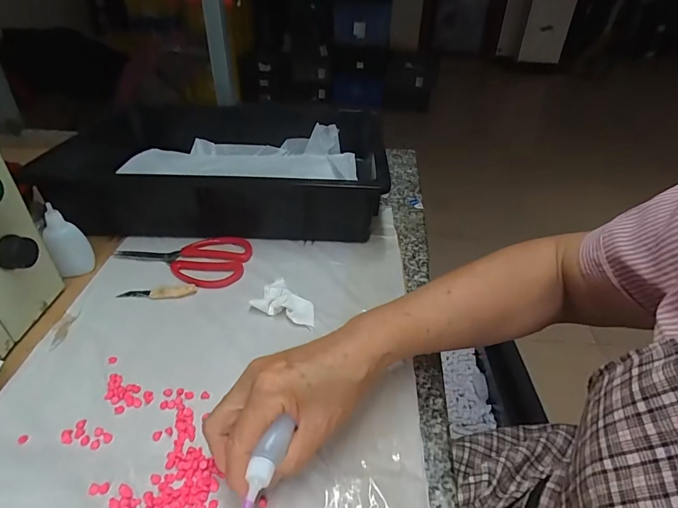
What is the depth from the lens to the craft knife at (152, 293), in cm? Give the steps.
Edges: (116, 297), (197, 290)
True span across the view ≈ 9.0 cm
Span in pixels = √((197 - 116)² + (297 - 290)²) = 81 px
Focal length ≈ 410 px
Distance from the camera = focal length × true span / span in pixels = 410 × 9.0 / 81 = 45.6 cm
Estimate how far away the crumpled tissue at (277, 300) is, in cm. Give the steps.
Edges: (252, 299), (312, 328)
True span across the view ≈ 7.1 cm
Span in pixels = √((312 - 252)² + (328 - 299)²) = 67 px
Distance from the camera = focal length × true span / span in pixels = 410 × 7.1 / 67 = 43.4 cm
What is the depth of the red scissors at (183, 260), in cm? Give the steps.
Edges: (117, 257), (246, 240)
True span across the view ≈ 15.9 cm
Span in pixels = √((246 - 117)² + (257 - 240)²) = 130 px
Distance from the camera = focal length × true span / span in pixels = 410 × 15.9 / 130 = 50.1 cm
